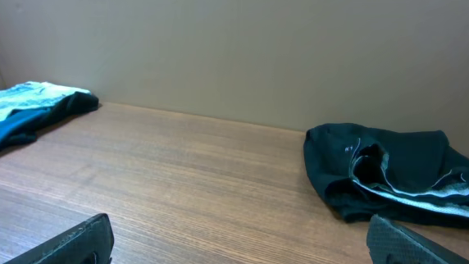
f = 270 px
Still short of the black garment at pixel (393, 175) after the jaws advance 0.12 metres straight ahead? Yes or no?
yes
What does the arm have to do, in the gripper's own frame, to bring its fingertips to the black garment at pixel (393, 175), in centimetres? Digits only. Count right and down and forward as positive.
[22.8, 16.4, 27.7]
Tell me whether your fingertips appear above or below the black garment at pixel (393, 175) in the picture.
below
